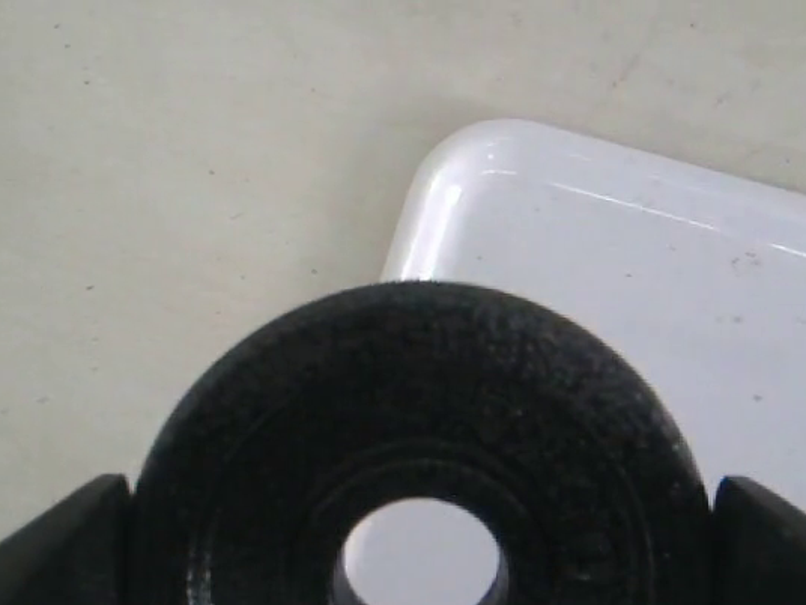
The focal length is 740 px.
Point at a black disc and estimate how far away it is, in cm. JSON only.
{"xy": [466, 398], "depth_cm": 10.1}
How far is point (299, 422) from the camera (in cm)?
10.0
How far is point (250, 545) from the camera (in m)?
0.103
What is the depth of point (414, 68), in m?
0.251
